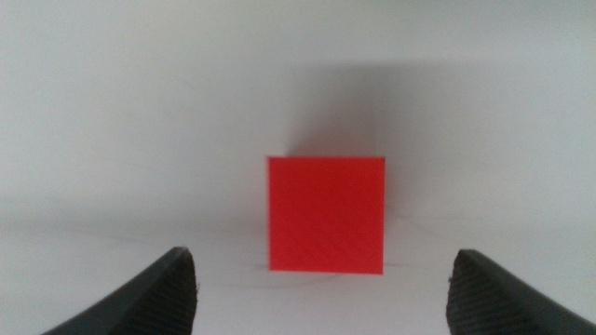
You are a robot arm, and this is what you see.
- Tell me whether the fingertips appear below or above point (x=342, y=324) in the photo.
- above
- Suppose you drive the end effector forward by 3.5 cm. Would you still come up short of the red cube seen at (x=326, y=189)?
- yes
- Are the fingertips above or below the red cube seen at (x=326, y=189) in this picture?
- below
